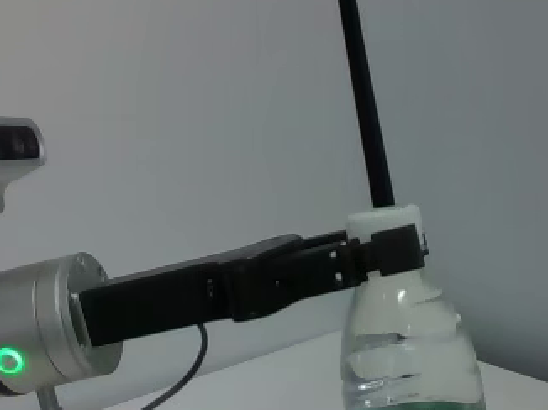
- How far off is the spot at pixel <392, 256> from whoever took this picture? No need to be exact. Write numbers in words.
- forty-one centimetres
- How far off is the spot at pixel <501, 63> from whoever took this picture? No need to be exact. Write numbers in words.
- seventy-three centimetres
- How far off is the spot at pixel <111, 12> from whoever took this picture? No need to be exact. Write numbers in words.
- eighty-three centimetres
